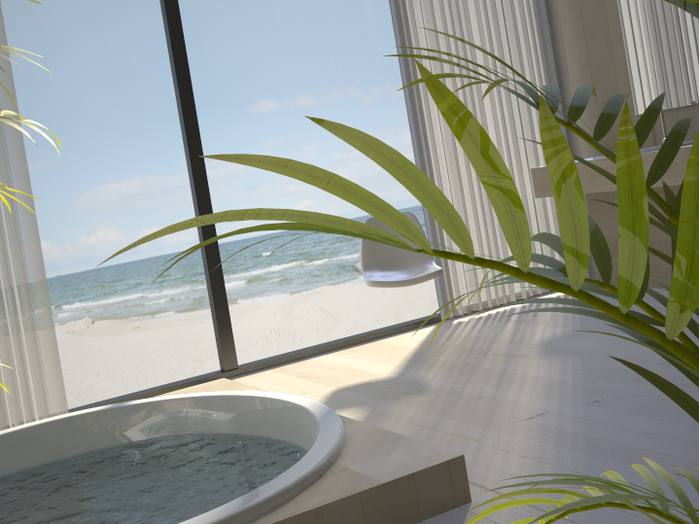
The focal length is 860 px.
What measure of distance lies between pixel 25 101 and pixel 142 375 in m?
4.91

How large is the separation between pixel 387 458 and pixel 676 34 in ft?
10.9

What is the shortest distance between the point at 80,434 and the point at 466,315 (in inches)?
97.5

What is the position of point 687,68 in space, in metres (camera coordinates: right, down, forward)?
(1.79, -1.03, 4.64)

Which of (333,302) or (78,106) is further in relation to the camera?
(333,302)

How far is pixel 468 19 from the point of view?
4.92m

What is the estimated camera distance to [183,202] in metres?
14.5

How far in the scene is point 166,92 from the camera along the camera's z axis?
14.4 metres

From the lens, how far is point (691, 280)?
1.71 feet

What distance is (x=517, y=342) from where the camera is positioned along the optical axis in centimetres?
413

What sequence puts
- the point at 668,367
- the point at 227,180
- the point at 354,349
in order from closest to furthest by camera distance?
the point at 668,367
the point at 354,349
the point at 227,180

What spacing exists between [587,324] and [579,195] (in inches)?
156

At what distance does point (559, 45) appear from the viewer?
5273 mm

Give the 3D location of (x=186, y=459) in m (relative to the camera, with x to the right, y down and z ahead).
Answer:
(-0.56, 0.68, 2.99)

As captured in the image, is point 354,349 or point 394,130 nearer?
point 354,349

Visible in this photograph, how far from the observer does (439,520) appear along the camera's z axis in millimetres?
2222

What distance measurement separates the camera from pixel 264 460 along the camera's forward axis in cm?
285

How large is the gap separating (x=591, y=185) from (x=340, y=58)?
11.0 meters

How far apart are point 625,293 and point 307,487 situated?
70.3 inches

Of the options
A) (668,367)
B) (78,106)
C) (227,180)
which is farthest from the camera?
(227,180)

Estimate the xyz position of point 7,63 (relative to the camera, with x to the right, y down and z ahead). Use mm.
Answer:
(-1500, -867, 3635)

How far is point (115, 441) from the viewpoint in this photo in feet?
10.9
